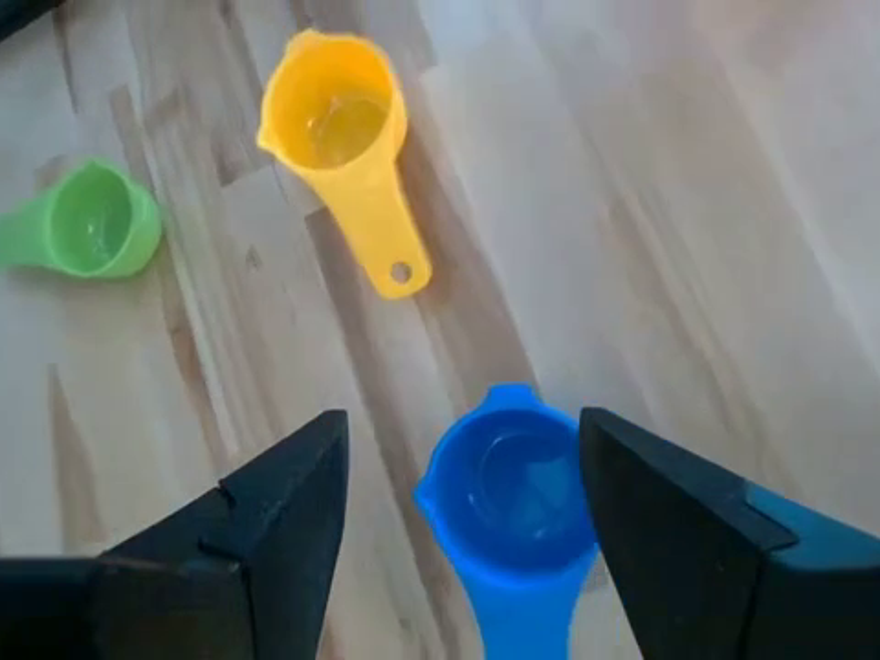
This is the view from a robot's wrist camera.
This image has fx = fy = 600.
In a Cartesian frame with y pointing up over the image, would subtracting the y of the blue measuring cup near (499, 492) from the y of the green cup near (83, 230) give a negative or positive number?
Positive
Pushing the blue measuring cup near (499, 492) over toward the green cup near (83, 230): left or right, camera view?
Left
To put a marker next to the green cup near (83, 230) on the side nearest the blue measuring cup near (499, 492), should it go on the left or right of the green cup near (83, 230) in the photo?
Right
